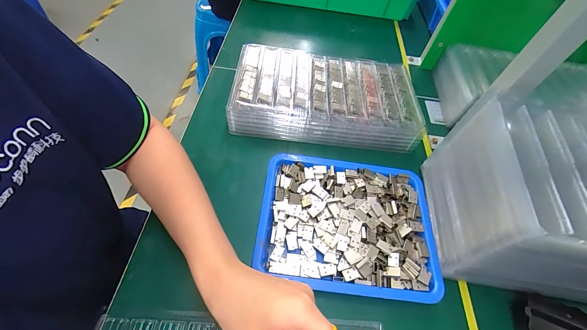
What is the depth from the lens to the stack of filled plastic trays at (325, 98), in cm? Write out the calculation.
Edge pixels: (227, 100), (425, 124)
True span across the line of sight ≈ 33.2 cm
Apparent span = sqrt((425 - 227)^2 + (124 - 100)^2) = 199 px
Focal length ≈ 270 px
Depth = focal length * true span / apparent span = 270 * 33.2 / 199 = 45.0 cm
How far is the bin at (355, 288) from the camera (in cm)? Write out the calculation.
Edge pixels: (252, 252), (443, 279)
True span across the line of sight ≈ 24.7 cm
Apparent span = sqrt((443 - 252)^2 + (279 - 252)^2) = 193 px
Depth = focal length * true span / apparent span = 270 * 24.7 / 193 = 34.6 cm
